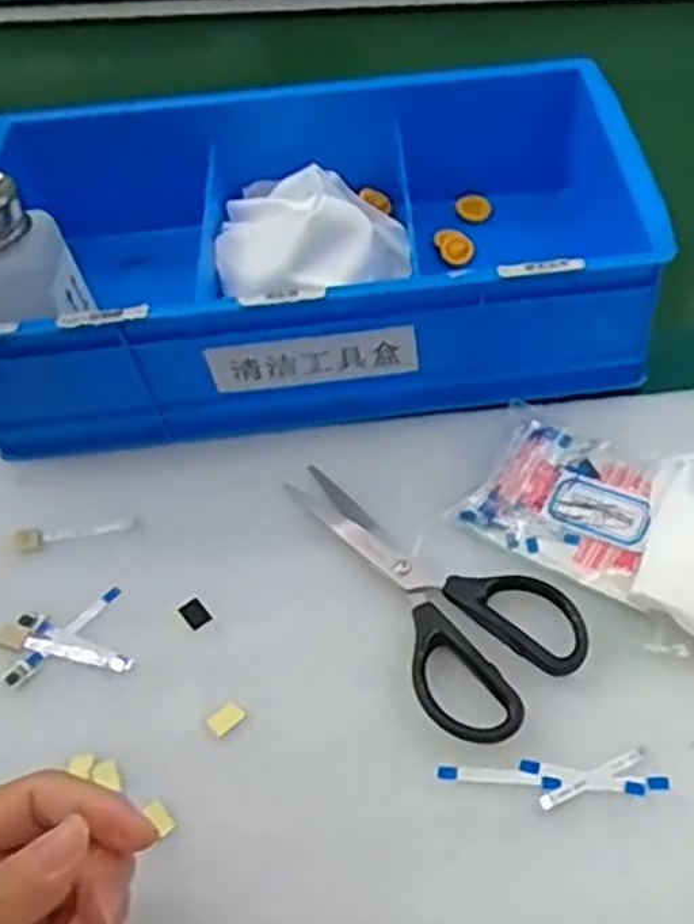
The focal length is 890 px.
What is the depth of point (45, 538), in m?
0.427
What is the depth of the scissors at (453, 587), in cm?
39.5
